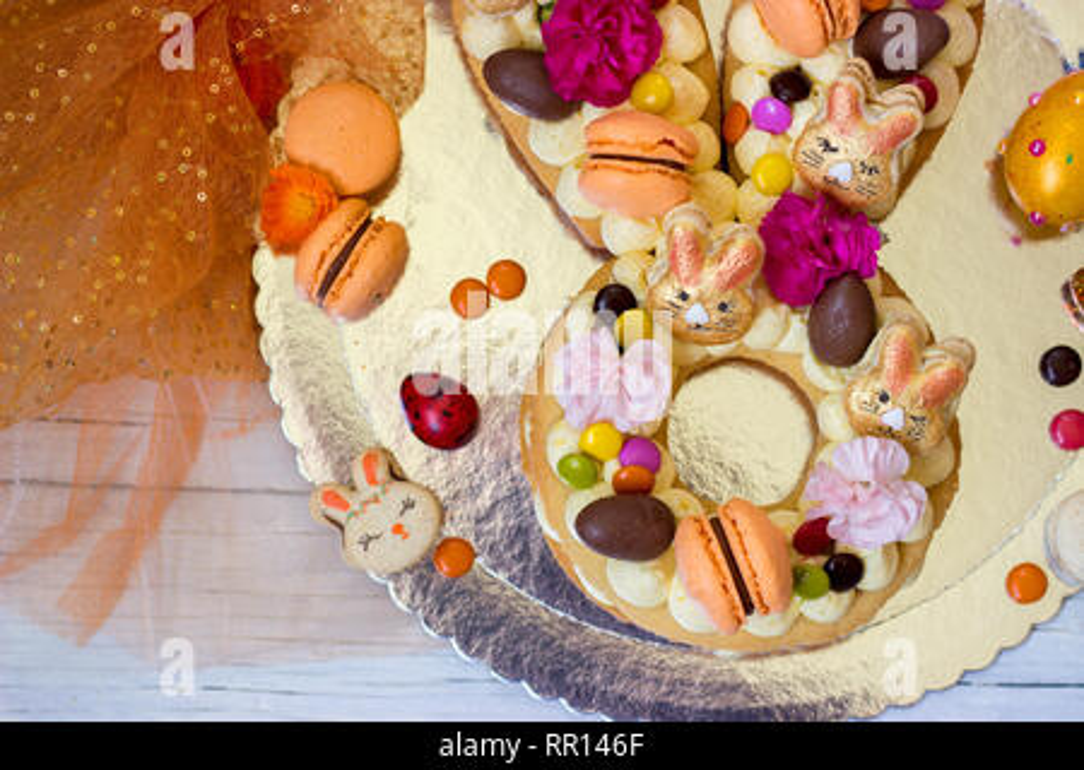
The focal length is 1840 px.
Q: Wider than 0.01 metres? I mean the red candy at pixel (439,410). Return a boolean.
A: true
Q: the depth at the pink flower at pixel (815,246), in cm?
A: roughly 69.9 centimetres
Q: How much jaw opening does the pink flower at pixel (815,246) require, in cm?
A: roughly 4.5 centimetres
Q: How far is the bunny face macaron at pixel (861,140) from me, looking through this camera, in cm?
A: roughly 70.1 centimetres
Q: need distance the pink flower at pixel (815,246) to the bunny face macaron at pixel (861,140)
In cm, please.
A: roughly 4.4 centimetres
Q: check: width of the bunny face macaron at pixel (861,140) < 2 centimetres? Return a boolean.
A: false
